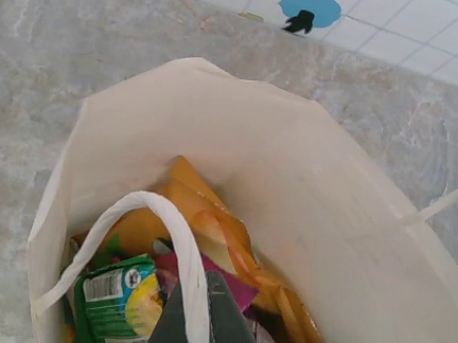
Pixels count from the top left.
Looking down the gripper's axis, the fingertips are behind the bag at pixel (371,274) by 7.4 centimeters.
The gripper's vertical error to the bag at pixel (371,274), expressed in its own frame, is 6.7 centimeters down.
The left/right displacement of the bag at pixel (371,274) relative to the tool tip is 8.0 centimeters right.
